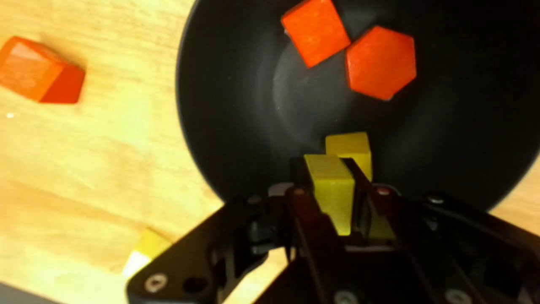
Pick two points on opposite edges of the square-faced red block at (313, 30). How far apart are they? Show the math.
Actual size ~ 2.7 cm
Edge pixels: (293, 43), (338, 16)
Size in pixels = sqrt((338 - 293)**2 + (43 - 16)**2) = 52 px
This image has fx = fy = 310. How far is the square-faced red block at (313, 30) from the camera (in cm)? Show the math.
Depth = focal length * actual size / size in pixels = 310 * 2.7 / 52 = 16.1 cm
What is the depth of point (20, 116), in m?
0.259
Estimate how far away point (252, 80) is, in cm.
19.4
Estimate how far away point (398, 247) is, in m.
0.091
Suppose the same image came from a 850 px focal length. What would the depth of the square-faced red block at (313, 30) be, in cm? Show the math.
Depth = focal length * actual size / size in pixels = 850 * 2.7 / 52 = 44.1 cm
